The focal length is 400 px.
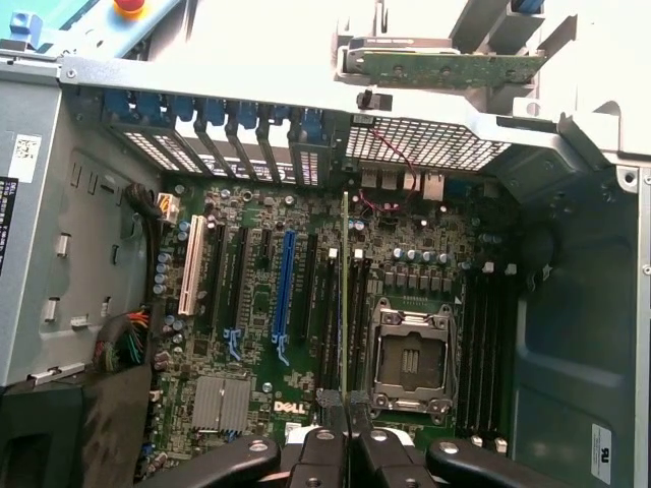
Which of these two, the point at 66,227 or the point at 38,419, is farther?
the point at 66,227

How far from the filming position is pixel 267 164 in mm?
313

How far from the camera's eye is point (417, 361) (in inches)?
13.75

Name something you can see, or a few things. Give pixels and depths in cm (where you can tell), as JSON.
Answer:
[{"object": "processor socket", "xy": [411, 359], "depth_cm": 34.9}, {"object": "ram", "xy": [344, 296]}]

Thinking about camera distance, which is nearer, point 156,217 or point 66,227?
point 66,227

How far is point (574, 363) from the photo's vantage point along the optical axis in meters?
0.276

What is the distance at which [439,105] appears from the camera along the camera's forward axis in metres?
0.219

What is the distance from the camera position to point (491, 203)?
370mm

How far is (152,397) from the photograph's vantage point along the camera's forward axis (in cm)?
33.6

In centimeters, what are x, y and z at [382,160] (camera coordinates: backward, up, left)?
(-33.4, 7.4, -4.9)

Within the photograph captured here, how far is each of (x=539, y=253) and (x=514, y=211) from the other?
0.178 feet

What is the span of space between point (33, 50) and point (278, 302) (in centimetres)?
23.8

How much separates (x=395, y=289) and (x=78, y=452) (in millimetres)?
256

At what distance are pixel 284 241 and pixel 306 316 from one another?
70 mm

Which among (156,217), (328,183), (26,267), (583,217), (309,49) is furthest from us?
(309,49)

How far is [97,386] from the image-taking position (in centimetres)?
24.3

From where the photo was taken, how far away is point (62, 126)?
0.225 meters

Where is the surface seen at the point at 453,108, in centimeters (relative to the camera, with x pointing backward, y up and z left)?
(-22.0, 7.7, -7.1)
